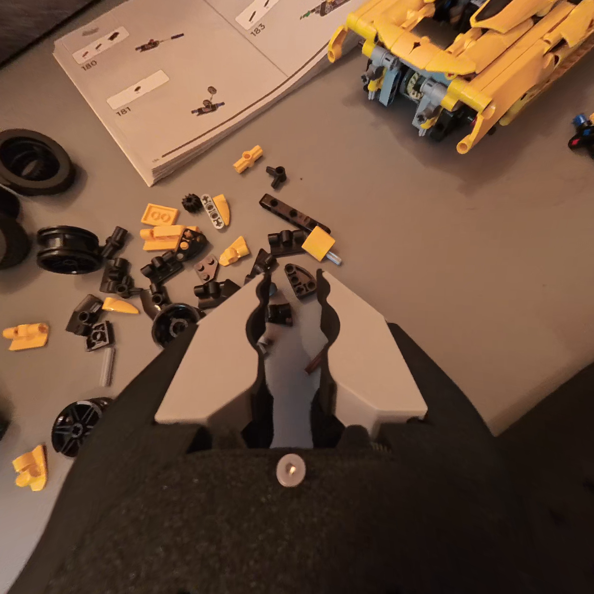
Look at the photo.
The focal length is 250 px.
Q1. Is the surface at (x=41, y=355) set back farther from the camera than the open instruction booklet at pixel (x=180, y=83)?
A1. No.

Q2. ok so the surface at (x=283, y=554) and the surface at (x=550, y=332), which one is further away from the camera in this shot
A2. The farther one is the surface at (x=550, y=332).

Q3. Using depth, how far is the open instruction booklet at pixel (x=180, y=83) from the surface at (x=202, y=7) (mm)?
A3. Somewhere around 88 millimeters.

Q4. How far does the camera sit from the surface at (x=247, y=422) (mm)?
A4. Its depth is about 73 millimeters.

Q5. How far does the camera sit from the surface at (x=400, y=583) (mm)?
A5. The camera is 37 millimeters from the surface at (x=400, y=583).

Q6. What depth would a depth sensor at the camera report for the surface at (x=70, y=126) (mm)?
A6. Close to 212 millimeters.

